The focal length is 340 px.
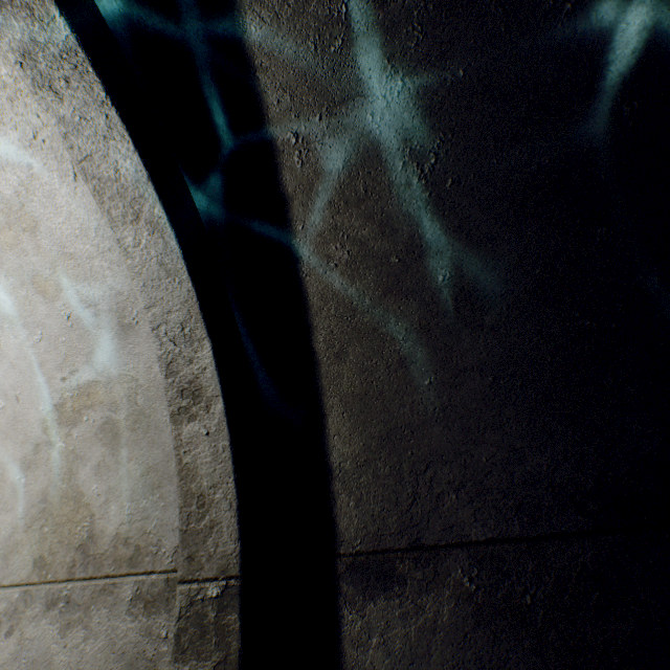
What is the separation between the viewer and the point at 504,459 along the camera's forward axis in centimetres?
117

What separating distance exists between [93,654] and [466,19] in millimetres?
2807

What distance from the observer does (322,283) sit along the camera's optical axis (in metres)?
1.40

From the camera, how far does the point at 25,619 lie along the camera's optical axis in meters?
1.60

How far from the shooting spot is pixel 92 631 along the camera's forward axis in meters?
1.46

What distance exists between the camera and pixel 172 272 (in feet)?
4.29

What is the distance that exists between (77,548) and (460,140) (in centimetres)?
248

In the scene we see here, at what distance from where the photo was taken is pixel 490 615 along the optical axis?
1.05 meters

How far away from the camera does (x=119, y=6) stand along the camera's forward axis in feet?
3.85

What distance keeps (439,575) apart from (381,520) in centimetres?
24

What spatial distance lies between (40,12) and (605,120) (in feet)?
5.99

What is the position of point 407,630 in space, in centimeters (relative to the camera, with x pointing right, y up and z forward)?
(24, -97, 110)

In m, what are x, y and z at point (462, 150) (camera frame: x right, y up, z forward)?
(0.46, 0.67, 1.21)

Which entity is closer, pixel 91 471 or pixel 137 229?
pixel 137 229

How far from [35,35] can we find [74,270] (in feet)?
3.03

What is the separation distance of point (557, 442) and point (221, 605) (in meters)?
1.26

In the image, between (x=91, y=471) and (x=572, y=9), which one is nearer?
(x=572, y=9)

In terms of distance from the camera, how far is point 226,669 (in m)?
1.04

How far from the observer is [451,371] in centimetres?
127

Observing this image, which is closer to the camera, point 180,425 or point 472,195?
point 472,195

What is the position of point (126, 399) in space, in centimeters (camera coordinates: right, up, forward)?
(-105, -33, 169)
